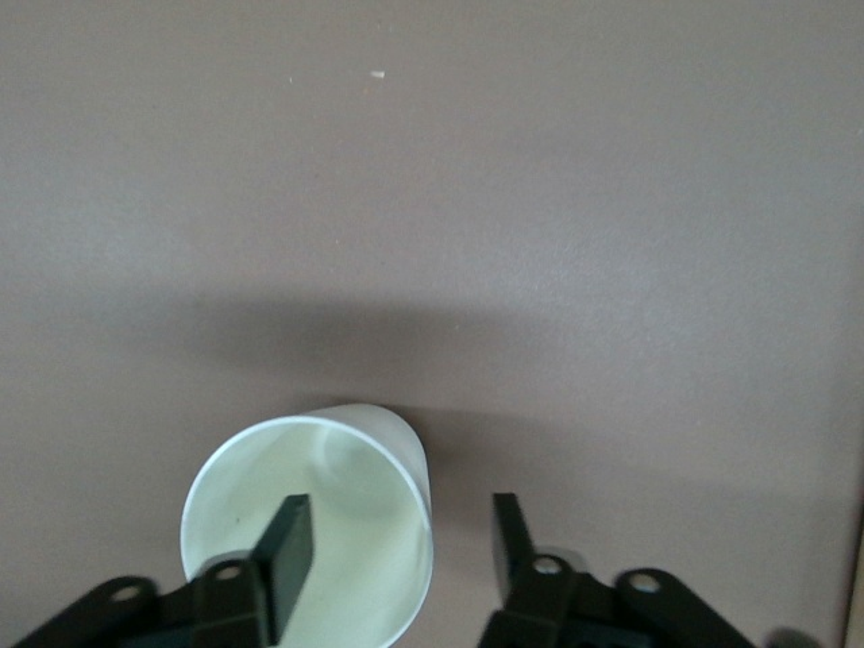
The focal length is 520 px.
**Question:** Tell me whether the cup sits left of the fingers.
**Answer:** yes

